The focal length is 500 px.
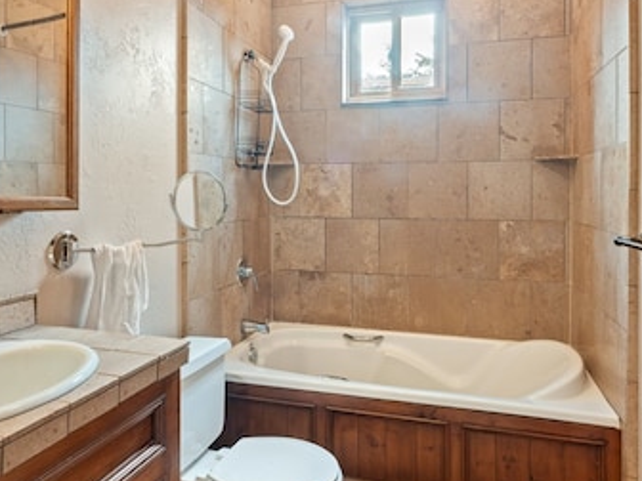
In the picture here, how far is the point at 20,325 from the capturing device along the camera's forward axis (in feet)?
4.70

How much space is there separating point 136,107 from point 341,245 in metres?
1.53

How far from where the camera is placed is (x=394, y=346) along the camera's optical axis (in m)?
2.84

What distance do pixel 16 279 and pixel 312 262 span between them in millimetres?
1878

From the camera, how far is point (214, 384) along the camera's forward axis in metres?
1.94

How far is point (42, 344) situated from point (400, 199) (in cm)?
211

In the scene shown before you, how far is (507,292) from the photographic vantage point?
2.81 metres

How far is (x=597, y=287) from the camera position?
2.21 metres

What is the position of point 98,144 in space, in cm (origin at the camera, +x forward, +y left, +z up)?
(171, 77, 34)

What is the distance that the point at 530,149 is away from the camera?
272 cm

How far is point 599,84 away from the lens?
2121mm

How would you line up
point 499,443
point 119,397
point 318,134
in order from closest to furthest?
point 119,397
point 499,443
point 318,134

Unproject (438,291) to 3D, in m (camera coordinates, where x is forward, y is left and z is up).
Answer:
(2.91, -0.67, -0.28)

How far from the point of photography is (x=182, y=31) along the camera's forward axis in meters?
2.16

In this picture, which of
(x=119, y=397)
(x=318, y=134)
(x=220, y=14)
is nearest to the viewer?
(x=119, y=397)

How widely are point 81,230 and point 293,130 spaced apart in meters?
1.70

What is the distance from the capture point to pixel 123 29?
1794mm

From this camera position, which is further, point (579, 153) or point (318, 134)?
point (318, 134)

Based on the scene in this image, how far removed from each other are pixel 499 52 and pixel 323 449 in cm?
221

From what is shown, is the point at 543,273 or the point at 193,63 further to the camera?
the point at 543,273

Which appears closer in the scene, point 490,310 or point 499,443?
point 499,443

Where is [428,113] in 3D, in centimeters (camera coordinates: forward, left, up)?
(287, -62, 74)

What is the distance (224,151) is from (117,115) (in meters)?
0.82
